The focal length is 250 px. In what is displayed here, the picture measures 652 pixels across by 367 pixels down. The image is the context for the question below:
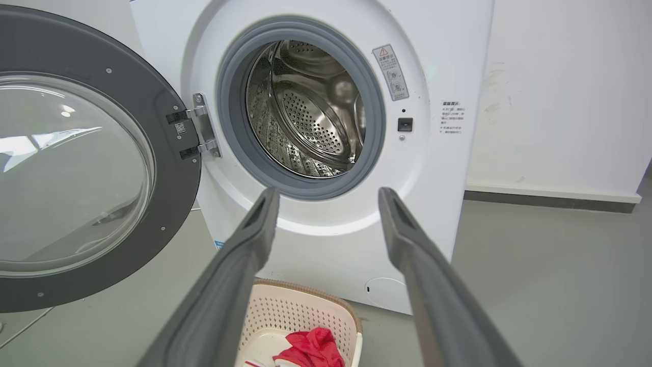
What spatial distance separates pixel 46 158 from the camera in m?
0.363

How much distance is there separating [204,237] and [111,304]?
34.0 centimetres

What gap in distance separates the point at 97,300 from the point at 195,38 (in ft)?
2.774

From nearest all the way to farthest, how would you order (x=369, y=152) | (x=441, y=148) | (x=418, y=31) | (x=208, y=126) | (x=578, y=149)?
(x=418, y=31) < (x=441, y=148) < (x=369, y=152) < (x=208, y=126) < (x=578, y=149)

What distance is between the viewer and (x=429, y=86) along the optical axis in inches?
13.73

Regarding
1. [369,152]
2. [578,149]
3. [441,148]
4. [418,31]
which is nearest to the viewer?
[418,31]

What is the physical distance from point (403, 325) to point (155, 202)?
612 millimetres

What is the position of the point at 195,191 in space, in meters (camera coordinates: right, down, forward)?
(-0.278, 0.021, 0.549)

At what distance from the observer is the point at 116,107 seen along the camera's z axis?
1.325 feet

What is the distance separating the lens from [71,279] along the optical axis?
42.9 cm

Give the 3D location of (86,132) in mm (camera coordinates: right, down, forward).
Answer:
(-373, -78, 385)

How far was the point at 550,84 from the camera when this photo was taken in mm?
756

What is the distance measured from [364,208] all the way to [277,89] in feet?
1.857

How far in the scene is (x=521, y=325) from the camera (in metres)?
0.567

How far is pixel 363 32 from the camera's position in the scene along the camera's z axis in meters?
0.362

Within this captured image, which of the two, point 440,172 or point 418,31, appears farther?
point 440,172

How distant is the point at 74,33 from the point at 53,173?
0.213m

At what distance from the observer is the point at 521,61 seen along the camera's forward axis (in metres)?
0.756

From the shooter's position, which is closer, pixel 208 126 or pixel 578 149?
pixel 208 126

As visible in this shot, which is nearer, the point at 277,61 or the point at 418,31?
the point at 418,31

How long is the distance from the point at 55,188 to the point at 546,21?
121.3 centimetres

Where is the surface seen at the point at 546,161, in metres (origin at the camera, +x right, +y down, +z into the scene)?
(0.783, -0.071, 0.853)

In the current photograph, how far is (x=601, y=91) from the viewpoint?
0.720 m
